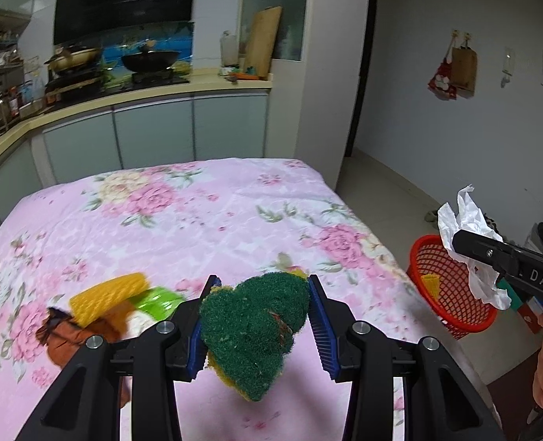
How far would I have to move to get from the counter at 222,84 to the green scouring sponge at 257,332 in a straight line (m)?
1.109 meters
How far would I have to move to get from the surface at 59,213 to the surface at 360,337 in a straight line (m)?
0.435 meters
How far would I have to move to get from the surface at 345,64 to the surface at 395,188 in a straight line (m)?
1.417 meters
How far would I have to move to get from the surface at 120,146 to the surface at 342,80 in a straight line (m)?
1.021 meters
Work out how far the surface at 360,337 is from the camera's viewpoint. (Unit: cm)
7.0 centimeters
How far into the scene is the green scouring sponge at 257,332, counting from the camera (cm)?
7.8 centimeters
